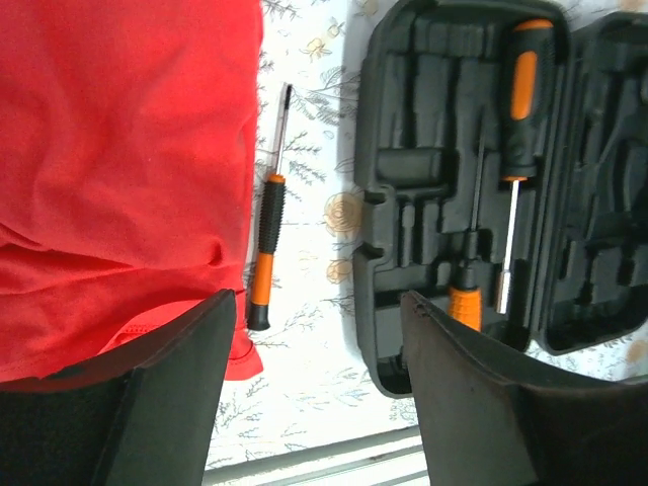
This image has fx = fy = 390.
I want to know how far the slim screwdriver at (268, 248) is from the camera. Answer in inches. about 9.1 inches
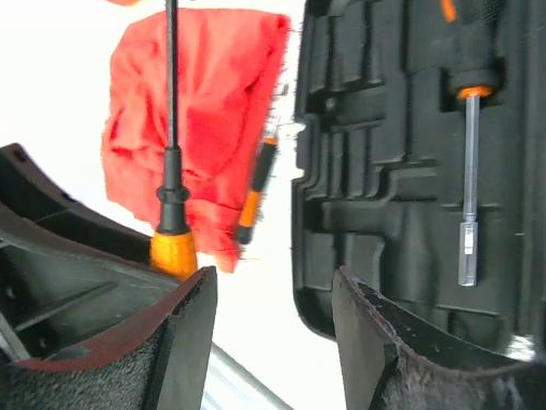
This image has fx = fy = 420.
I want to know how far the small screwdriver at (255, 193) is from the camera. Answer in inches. about 14.4 inches
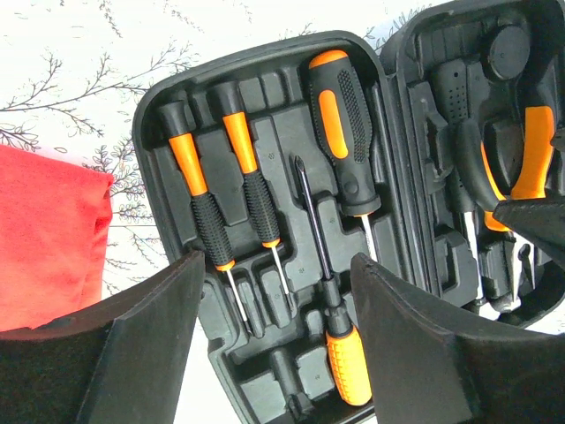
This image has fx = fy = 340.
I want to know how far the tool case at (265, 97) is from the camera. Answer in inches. about 7.5 inches
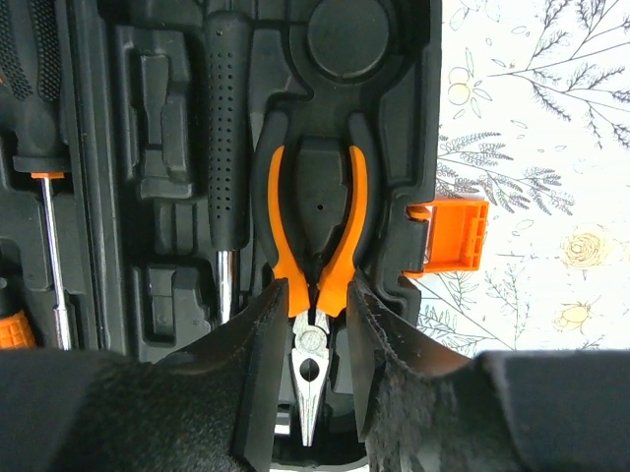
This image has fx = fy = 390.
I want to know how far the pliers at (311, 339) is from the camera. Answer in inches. about 7.2 inches
